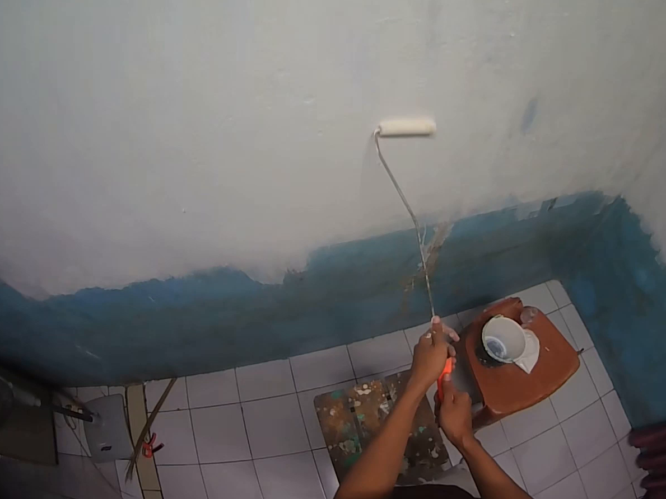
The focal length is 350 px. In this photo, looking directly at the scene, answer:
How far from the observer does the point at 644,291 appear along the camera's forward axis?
3.429 feet

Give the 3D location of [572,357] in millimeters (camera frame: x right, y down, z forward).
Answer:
(940, 458, 1094)

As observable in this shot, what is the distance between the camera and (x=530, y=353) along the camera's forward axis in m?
1.139

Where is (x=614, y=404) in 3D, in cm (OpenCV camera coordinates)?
(147.8, 89.5, 126.4)

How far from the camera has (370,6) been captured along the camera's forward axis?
16.42 inches

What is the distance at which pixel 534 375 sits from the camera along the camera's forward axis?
1086 millimetres

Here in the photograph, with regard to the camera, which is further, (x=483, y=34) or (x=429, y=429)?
(x=429, y=429)

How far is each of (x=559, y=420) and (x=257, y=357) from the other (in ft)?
4.959

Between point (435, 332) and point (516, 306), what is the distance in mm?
904

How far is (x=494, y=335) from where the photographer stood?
122.4 centimetres

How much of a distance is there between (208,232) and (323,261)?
0.354m

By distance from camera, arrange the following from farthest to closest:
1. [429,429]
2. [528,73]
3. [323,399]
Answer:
1. [323,399]
2. [429,429]
3. [528,73]

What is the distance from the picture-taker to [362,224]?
2.894 ft

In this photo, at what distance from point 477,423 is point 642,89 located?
4.246ft

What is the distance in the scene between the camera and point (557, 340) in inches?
45.05

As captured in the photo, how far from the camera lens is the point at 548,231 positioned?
3.851 ft

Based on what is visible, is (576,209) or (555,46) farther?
(576,209)

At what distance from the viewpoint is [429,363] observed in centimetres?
53.2

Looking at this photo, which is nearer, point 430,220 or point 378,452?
point 378,452

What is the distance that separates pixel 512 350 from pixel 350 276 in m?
0.670

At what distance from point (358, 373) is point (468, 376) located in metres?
0.527

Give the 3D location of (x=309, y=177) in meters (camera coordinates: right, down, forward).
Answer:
(-0.051, -0.149, 0.709)

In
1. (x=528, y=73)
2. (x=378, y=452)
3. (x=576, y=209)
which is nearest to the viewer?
(x=378, y=452)
